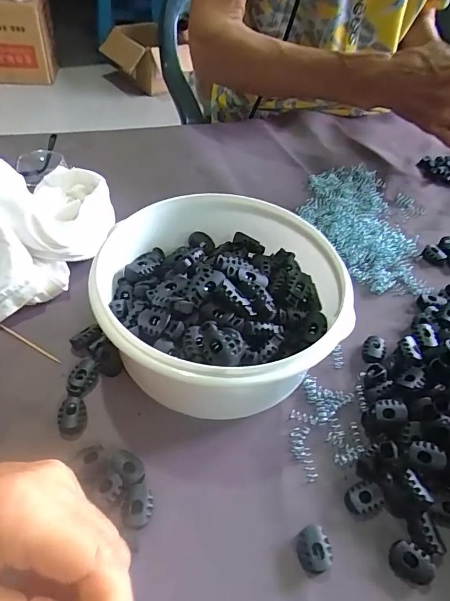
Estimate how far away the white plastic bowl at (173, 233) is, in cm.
28.8
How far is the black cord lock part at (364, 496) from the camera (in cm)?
24.3
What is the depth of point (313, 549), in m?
0.217
